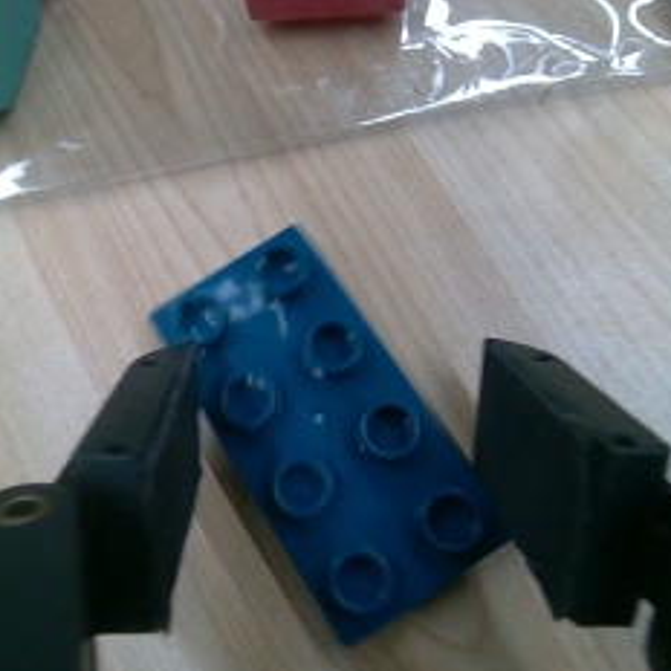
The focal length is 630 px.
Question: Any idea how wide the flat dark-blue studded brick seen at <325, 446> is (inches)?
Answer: 1.3 inches.

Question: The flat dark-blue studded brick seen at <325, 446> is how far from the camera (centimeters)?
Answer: 10.5 centimeters.

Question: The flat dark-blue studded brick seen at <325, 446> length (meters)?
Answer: 0.065 meters.

